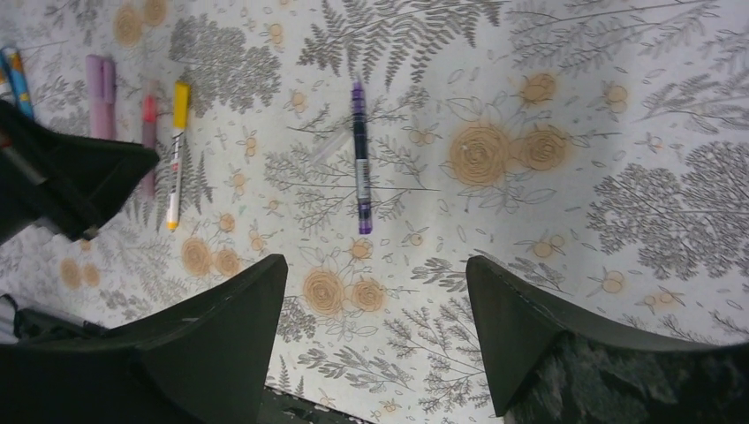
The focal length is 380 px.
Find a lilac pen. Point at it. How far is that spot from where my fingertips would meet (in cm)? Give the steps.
Where the fingertips would meet: at (376, 263), depth ≈ 14.9 cm
Lilac pen: at (357, 93), depth ≈ 28.6 cm
Ahead = object depth - fingertip depth = 28.6 - 14.9 = 13.7 cm
Right of the fingertips ≈ -1.5 cm
Down from the fingertips ≈ -11.1 cm
Distance = √(ahead² + right² + down²) = √(13.7² + (-1.5)² + (-11.1)²) = 17.7 cm
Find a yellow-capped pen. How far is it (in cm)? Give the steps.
Location: (180, 87)
Edge pixels: (171, 230), (182, 82)
Apparent size = √((182 - 171)² + (230 - 82)²) = 148 px
Actual size ≈ 14.3 cm
Distance from the camera = focal length · actual size / apparent size = 380 · 14.3 / 148 = 36.7 cm
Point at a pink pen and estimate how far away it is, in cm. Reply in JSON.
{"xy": [100, 66], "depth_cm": 37.4}
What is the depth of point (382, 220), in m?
0.301
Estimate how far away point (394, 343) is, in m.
0.312
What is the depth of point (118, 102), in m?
0.394
